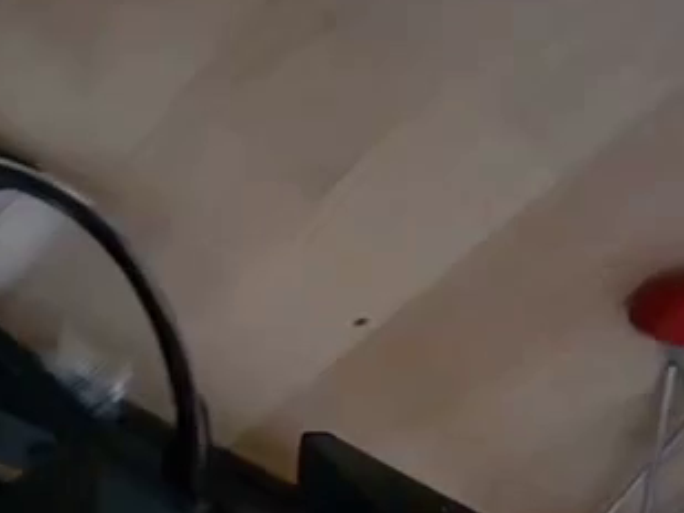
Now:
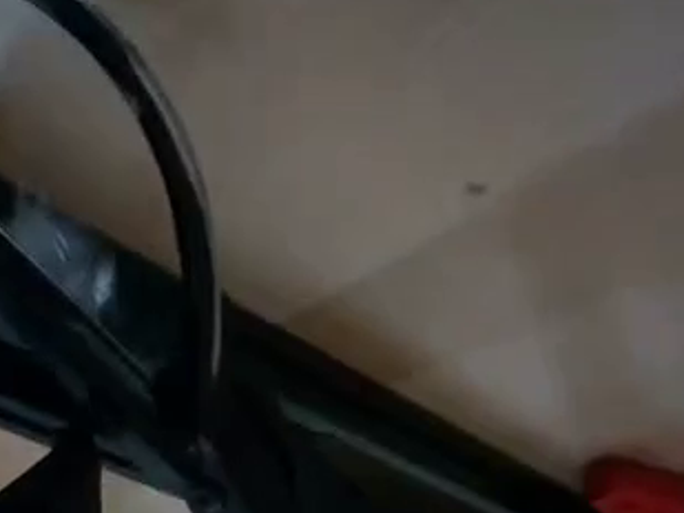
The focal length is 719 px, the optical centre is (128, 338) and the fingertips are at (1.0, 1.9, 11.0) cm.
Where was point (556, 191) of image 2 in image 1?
[412, 319]
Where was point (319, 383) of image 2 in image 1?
[262, 489]
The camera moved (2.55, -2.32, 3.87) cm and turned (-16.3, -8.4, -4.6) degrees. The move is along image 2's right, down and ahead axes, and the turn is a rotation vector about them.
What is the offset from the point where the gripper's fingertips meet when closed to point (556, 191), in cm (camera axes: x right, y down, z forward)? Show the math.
Match in image 1: (412, 319)
Lens distortion: small
With the camera's turn undone = (412, 319) rotated by (16.3, 8.4, 4.6) degrees = (570, 128)
Shift in y = 128 − 191 = -63 px
Pixels from centre = 128 − 338 = -210 px
Depth = (focal length × move down − pixels from centre × move ahead) ÷ shift = (719 × (-2.32) − (-210) × 3.87) ÷ (-63) = (-1668.08 − (-812.7)) ÷ (-63) = -855.38 ÷ (-63) = 13.6 cm
Right of the camera = (x − centre x) × depth ÷ focal length = (556 − 128) × 13.6 ÷ 719 = 8.1 cm
Down from the camera = (y − centre y) × depth ÷ focal length = (191 − 338) × 13.6 ÷ 719 = -2.8 cm
Offset = (right, down, depth) − fingertips = (8.1, -2.8, 13.6) − (1.0, 1.9, 11.0) = (7.1, -4.7, 2.6) cm
If I closed now, would that point be between the fingertips? no
